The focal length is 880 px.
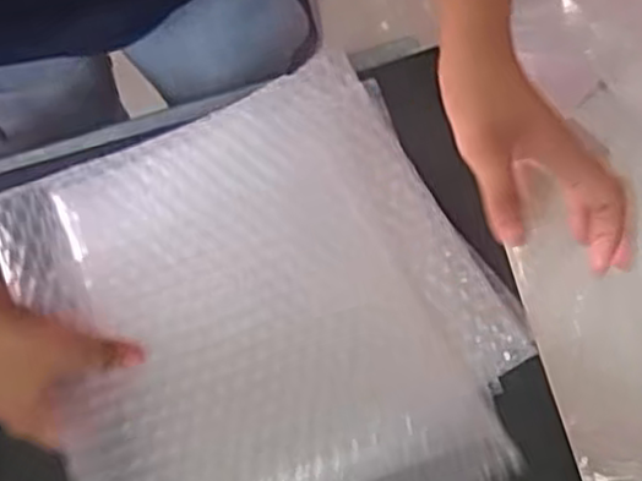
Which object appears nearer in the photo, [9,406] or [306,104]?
[9,406]

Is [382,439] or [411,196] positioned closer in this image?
[382,439]

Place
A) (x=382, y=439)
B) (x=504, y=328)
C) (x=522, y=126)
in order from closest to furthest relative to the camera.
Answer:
(x=522, y=126) → (x=382, y=439) → (x=504, y=328)

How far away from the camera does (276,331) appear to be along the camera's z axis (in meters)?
0.55

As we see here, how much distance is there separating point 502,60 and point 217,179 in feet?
0.68

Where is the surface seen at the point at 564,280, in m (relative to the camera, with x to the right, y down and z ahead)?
(0.234, 0.039, 0.834)

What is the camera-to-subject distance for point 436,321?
1.833 ft

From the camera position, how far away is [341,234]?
22.30 inches

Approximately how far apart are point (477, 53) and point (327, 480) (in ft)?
0.85

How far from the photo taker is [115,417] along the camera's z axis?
0.54m

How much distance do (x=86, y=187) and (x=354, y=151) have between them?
7.00 inches

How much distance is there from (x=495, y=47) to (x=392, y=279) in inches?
6.56

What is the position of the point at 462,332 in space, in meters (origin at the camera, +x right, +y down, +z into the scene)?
(0.093, 0.060, 0.568)

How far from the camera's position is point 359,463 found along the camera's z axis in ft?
1.70

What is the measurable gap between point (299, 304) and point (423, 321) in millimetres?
79

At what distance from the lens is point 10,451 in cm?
63.3

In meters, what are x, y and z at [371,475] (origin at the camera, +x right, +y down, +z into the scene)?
(0.030, 0.139, 0.516)

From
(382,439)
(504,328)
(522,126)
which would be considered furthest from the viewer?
(504,328)

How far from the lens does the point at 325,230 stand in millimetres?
567

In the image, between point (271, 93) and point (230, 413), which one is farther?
point (271, 93)

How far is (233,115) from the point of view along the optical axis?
23.48 inches

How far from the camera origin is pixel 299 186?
1.884 ft

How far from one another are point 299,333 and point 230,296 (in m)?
0.05
